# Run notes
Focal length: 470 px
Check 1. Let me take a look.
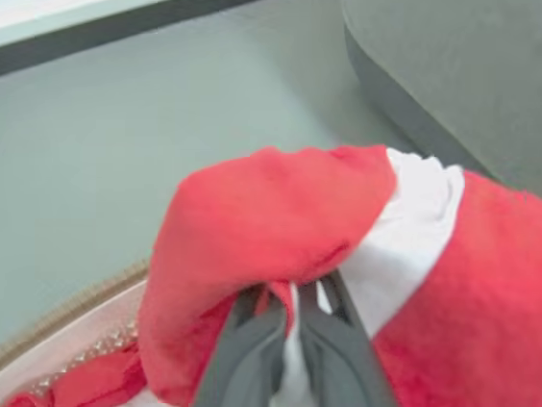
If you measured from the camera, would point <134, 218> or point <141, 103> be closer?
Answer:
point <134, 218>
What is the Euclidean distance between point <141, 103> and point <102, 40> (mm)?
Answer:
111 millimetres
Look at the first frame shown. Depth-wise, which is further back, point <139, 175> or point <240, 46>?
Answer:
point <240, 46>
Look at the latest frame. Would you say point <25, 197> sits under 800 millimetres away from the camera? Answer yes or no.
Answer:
yes
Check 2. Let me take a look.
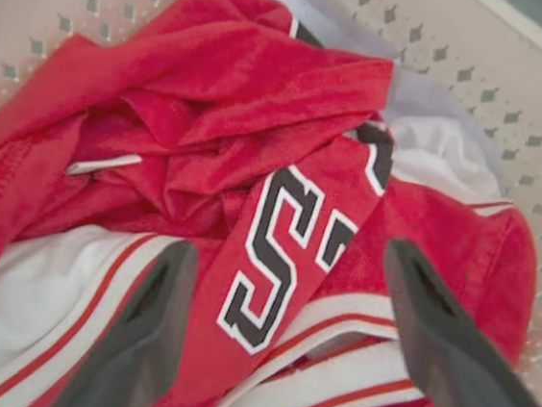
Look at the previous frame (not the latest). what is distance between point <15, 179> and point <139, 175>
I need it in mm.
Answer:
126 millimetres
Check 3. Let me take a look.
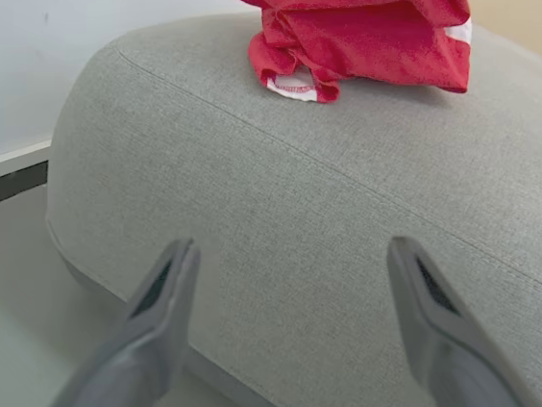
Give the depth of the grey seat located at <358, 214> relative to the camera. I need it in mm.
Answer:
337 millimetres
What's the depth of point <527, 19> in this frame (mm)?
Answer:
1330 millimetres
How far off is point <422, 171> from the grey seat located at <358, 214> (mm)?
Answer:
63 millimetres
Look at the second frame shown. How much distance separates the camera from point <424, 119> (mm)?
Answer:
185 millimetres
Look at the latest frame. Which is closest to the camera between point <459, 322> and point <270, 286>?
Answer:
point <459, 322>
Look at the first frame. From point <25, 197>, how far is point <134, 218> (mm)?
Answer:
113 millimetres
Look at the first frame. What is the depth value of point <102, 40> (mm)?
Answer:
603 millimetres
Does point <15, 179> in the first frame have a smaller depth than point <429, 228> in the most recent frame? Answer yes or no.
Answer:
no
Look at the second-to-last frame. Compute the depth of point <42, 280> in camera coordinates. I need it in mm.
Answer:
169 millimetres
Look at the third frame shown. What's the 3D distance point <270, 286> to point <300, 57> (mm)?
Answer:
190 millimetres
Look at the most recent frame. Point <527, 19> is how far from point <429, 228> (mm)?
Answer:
1303 millimetres
